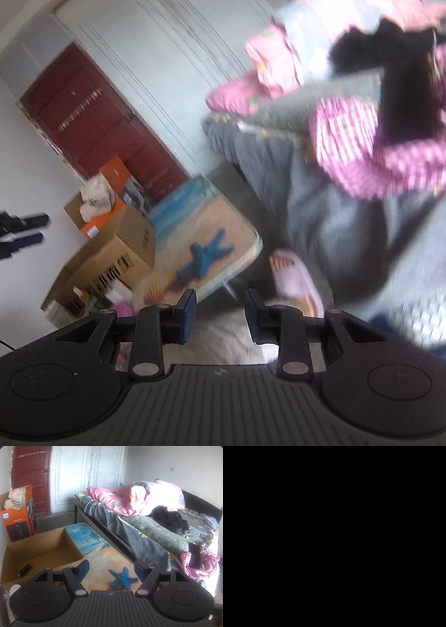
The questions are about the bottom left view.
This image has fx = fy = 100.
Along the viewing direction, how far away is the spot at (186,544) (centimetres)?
42.6 centimetres or so.

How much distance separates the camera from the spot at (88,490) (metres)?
Close to 1.046 metres.

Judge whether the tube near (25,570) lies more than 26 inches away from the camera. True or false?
False

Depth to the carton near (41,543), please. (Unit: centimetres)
About 37.8 centimetres.

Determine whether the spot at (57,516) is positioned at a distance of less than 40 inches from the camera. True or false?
False

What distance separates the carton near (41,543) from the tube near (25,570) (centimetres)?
Looks like 14.1 centimetres.

